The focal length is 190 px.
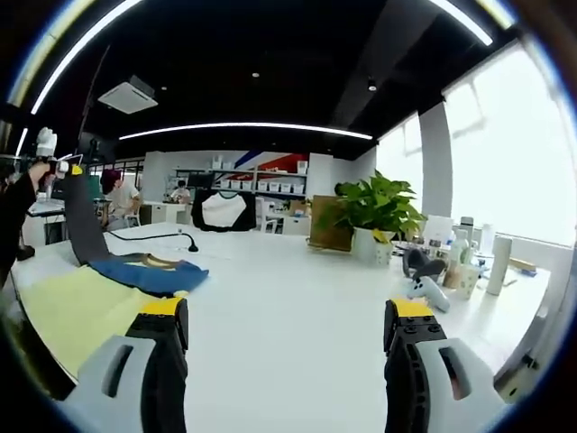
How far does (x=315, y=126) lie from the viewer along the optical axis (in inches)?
141.59

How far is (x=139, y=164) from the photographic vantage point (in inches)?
194.12

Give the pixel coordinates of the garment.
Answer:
(81, 225)

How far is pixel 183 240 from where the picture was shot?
2.440ft

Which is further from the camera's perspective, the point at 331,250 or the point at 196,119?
the point at 196,119

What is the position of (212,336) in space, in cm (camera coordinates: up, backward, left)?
(-17.2, -21.4, 10.5)

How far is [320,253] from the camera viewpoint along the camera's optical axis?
2.581 feet

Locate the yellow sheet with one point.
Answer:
[77,311]

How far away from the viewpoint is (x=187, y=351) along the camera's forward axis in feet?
0.563

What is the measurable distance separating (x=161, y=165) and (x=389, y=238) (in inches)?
256.93

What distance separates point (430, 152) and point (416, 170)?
0.497 meters

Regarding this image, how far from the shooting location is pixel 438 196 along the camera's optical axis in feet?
6.132

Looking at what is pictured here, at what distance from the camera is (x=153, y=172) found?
503.7cm

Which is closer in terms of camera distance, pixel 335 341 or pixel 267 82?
pixel 335 341

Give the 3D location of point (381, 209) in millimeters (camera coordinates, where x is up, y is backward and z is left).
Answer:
(22, -631, -346)

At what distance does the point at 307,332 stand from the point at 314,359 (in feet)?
0.205

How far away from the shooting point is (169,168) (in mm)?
5116

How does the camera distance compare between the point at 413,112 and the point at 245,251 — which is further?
the point at 413,112

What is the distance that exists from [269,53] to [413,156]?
265.5 centimetres
